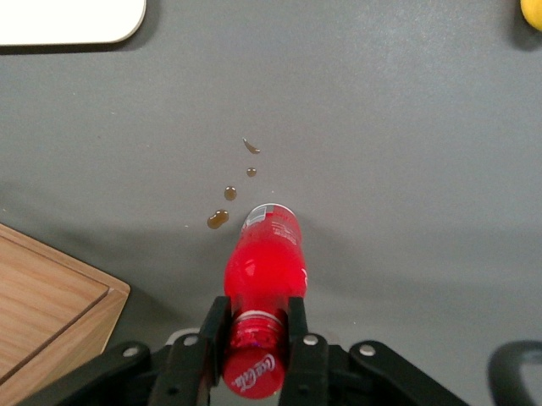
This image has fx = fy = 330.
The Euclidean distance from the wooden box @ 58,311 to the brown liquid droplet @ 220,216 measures 15 cm.
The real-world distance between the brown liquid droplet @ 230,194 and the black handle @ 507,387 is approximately 36 cm.
